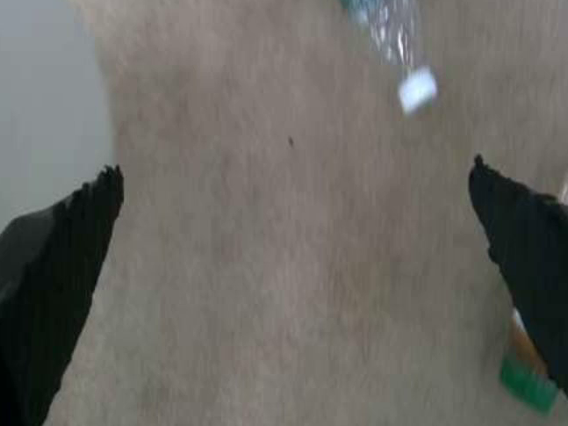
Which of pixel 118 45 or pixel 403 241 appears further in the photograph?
pixel 118 45

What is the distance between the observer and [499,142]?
382 mm

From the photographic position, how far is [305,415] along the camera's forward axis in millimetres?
449

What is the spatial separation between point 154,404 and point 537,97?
18.69 inches

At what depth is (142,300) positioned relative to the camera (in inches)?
20.76

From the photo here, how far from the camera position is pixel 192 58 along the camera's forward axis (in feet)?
1.66

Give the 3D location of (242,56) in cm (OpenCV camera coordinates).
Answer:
(-4.7, -13.3, 47.9)

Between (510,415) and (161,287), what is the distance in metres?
0.38

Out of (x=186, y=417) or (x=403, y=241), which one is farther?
(x=186, y=417)

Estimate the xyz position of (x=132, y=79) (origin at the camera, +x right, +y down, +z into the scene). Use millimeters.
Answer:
(-197, -130, 538)

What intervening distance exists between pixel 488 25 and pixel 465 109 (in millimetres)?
59

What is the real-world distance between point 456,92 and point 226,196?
0.25m

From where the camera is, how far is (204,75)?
49.7cm

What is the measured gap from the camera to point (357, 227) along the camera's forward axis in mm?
430

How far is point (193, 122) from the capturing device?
0.50 metres

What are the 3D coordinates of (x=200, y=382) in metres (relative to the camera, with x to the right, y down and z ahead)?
(-0.097, 0.146, 0.495)

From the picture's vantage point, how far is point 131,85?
53.9cm

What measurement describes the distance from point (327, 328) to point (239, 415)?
128 millimetres

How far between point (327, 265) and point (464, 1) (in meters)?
0.23

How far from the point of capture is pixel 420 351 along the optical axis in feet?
1.34

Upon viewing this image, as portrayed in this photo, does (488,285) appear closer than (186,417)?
Yes
